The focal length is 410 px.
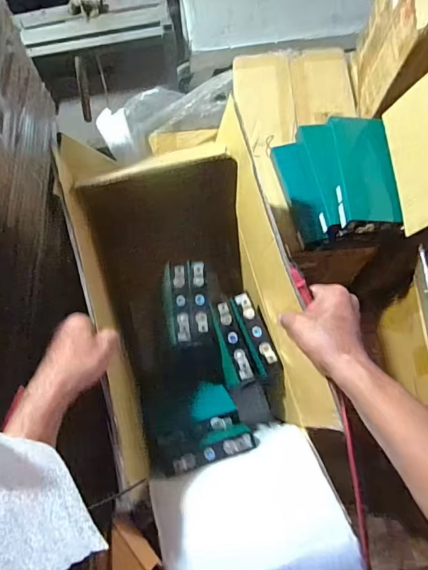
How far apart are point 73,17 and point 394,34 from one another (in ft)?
2.340

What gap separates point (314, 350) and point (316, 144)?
44.1 centimetres

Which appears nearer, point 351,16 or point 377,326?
point 377,326

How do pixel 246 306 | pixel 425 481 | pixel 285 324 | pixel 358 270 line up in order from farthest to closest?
pixel 358 270
pixel 246 306
pixel 285 324
pixel 425 481

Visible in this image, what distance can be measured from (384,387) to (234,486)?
25.1 cm

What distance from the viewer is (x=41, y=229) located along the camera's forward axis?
2.593 ft

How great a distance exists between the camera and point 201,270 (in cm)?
66.2

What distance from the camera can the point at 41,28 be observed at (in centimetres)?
96.9

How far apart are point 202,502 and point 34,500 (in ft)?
1.281

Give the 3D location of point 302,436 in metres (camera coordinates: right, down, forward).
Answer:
(0.123, 0.213, 0.578)

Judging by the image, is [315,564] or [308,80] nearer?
[315,564]

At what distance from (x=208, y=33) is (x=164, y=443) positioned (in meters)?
0.988

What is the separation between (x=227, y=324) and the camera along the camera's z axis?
64.0 cm

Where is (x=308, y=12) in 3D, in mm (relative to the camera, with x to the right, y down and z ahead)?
(239, -698, 1104)

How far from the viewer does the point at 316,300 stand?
50.3 centimetres

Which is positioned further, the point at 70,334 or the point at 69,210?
the point at 69,210

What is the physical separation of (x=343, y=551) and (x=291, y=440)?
5.54 inches

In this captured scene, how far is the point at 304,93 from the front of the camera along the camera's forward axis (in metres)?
0.907

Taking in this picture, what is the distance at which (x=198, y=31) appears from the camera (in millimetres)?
1076

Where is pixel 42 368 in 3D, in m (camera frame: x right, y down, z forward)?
(-0.180, 0.088, 0.422)

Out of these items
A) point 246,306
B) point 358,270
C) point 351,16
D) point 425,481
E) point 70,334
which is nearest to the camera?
point 425,481

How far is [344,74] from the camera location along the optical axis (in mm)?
936

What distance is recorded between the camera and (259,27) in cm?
109.3
